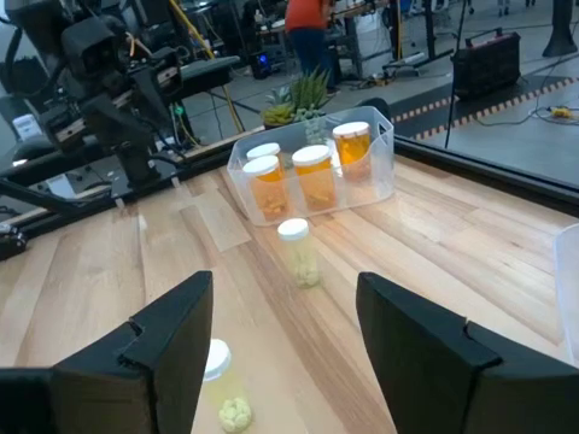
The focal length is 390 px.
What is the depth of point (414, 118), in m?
3.012
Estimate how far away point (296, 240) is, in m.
0.340
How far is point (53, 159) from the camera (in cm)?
107.5
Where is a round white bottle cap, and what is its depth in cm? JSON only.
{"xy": [259, 166], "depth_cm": 47.9}
